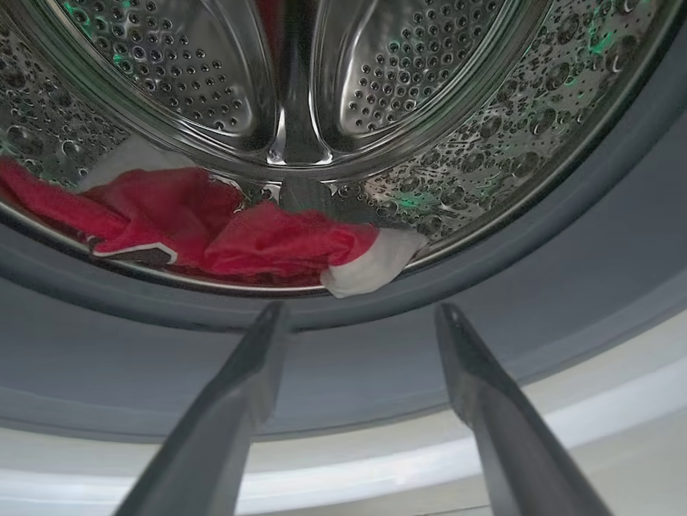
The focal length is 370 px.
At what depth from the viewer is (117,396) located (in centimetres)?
13.0

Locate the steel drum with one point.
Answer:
(414, 88)

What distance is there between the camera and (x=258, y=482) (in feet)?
0.628

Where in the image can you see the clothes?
(227, 237)

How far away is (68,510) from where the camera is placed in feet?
0.541

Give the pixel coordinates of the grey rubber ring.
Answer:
(638, 178)

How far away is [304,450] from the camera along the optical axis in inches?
7.61

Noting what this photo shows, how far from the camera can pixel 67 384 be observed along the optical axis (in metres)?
0.125

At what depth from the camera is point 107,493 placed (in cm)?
16.7

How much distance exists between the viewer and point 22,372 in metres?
0.122
